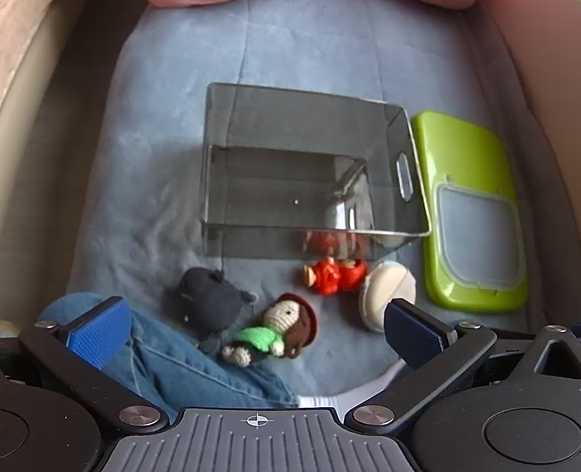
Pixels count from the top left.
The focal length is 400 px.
Of the two, the surface at column 547, row 200 and the surface at column 292, row 332, the one nearest the camera is the surface at column 292, row 332.
Ranking the surface at column 145, row 157 and the surface at column 179, row 369 by depth, the farther comes out as the surface at column 145, row 157.
The z-distance from the camera to the surface at column 16, row 264 is 79.0 centimeters.
